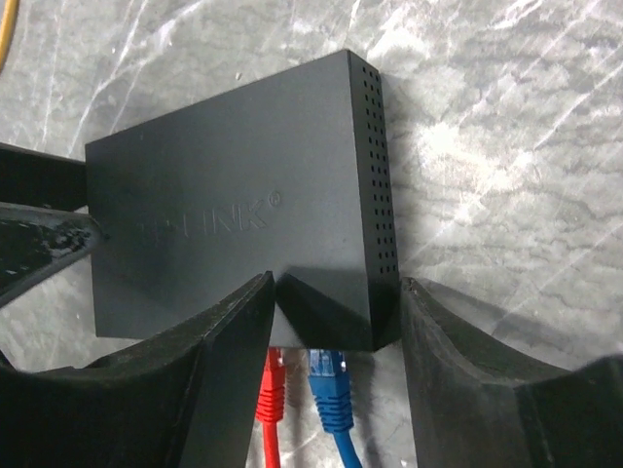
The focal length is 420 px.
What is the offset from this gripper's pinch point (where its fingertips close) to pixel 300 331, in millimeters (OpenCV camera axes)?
(-12, 16, 0)

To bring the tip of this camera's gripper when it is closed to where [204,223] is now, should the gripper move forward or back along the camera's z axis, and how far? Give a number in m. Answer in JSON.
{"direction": "forward", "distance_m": 0.027}

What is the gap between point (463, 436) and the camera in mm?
64

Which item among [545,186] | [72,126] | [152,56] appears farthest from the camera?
[72,126]

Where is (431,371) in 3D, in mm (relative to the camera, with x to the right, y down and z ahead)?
(26, 29, 88)

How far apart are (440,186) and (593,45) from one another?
6.2 cm

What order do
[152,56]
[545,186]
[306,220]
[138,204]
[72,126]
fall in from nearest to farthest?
[545,186] → [306,220] → [138,204] → [152,56] → [72,126]

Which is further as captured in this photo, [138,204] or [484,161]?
[138,204]

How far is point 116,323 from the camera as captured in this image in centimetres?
21.2

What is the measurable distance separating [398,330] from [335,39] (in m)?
0.12

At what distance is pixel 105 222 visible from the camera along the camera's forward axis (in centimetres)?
21.6

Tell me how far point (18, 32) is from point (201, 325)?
0.34 meters

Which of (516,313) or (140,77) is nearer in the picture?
(516,313)

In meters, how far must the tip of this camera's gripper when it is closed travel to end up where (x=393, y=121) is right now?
0.06

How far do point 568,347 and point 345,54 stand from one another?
11.7cm

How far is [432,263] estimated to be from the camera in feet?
0.48

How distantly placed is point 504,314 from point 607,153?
58mm

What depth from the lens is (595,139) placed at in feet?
0.39

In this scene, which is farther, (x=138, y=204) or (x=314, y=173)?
(x=138, y=204)

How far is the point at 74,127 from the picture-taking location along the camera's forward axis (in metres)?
0.28

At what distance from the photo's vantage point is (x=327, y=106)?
142 mm

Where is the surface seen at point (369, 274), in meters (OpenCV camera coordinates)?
(0.019, 0.013, 0.135)

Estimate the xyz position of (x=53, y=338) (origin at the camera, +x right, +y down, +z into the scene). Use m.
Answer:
(-0.173, 0.071, 0.301)

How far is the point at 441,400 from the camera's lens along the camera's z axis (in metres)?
0.08

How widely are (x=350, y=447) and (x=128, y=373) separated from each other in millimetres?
115

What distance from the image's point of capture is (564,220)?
0.12 metres

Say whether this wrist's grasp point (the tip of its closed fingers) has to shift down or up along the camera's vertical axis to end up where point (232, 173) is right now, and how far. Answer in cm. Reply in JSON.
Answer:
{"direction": "up", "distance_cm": 4.2}
